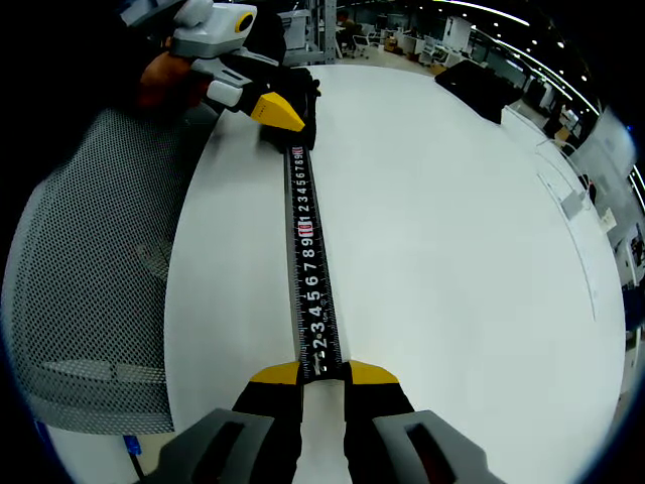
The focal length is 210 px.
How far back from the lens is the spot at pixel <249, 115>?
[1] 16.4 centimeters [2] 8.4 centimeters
[1]
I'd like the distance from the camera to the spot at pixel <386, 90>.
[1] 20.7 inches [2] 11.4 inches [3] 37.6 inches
[2]
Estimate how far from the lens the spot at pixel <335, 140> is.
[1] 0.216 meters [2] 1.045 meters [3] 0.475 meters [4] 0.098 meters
[1]
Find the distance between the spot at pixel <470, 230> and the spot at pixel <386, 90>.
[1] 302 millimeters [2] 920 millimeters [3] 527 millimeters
[1]
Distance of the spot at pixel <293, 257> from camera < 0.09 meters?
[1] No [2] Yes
[1]
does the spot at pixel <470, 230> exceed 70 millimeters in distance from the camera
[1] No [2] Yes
[2]
